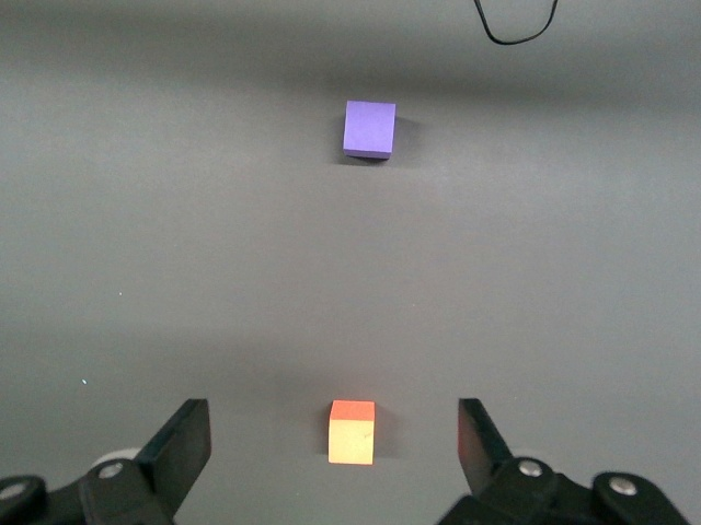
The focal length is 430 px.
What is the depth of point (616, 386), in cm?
60.5
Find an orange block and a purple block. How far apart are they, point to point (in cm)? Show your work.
Orange block: at (352, 431), depth ≈ 56.8 cm
Purple block: at (369, 128), depth ≈ 52.7 cm
Difference in the image plane ≈ 39.5 cm
Depth difference = 56.8 - 52.7 = 4.1 cm
Distance = √(difference in the image plane² + depth difference²) = √(39.5² + 4.1²) = 39.7 cm
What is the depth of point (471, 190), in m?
0.585
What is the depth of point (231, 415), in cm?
63.6
